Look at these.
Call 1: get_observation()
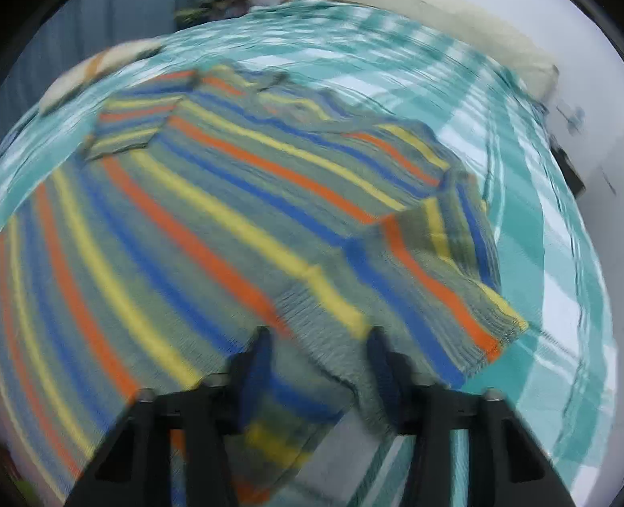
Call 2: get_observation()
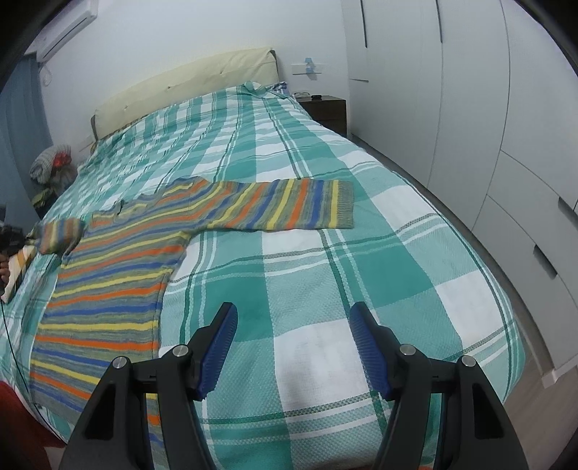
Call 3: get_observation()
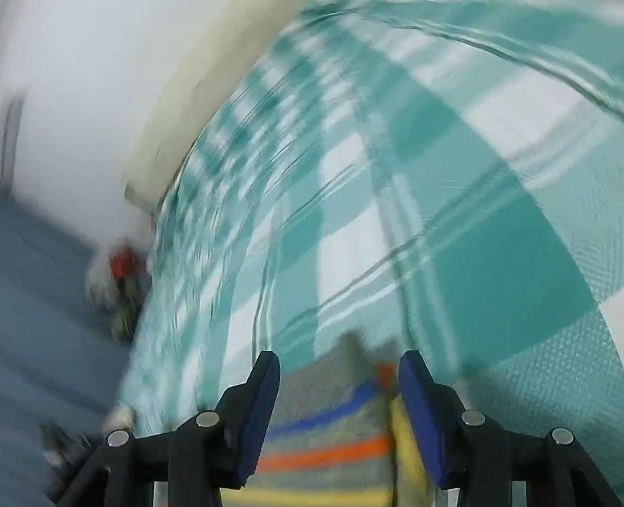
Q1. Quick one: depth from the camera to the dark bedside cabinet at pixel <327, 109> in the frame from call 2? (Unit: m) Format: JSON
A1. {"answer_m": 1.427}

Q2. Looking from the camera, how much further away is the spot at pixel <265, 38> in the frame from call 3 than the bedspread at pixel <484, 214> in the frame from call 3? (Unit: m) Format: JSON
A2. {"answer_m": 0.950}

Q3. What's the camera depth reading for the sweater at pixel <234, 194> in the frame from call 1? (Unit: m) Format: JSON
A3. {"answer_m": 0.164}

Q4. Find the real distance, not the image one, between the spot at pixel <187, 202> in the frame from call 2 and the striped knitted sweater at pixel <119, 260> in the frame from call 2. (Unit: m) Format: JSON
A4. {"answer_m": 0.172}

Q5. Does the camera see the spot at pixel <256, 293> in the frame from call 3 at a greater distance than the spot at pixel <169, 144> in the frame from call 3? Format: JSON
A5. {"answer": false}

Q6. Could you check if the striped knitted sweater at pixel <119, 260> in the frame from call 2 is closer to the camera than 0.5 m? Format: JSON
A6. {"answer": true}

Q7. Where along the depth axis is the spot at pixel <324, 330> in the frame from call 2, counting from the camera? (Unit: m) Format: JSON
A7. {"answer_m": 0.197}

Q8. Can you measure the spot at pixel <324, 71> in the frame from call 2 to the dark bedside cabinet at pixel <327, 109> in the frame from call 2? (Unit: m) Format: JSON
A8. {"answer_m": 0.512}

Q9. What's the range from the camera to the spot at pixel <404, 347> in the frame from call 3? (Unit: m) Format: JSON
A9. {"answer_m": 0.147}

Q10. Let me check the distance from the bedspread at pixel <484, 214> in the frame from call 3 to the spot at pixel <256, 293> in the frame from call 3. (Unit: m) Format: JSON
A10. {"answer_m": 0.255}

